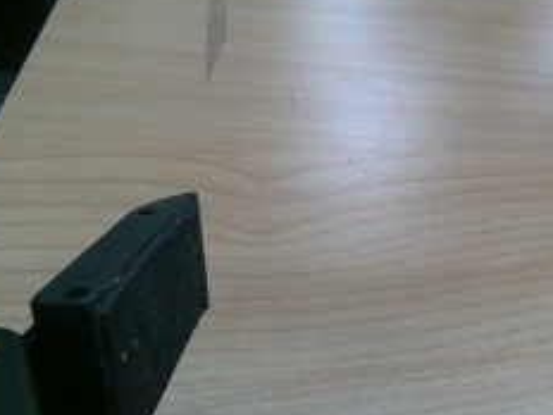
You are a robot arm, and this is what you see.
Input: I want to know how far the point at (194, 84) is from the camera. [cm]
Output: Roughly 22 centimetres.
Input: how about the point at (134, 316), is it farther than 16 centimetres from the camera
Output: No.
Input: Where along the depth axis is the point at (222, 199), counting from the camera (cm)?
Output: Somewhere near 18 centimetres.
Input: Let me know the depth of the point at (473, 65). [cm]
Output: 26 centimetres from the camera.
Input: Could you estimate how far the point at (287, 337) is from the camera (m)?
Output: Roughly 0.14 metres from the viewpoint.
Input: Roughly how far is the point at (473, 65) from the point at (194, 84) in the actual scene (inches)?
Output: Around 6 inches.
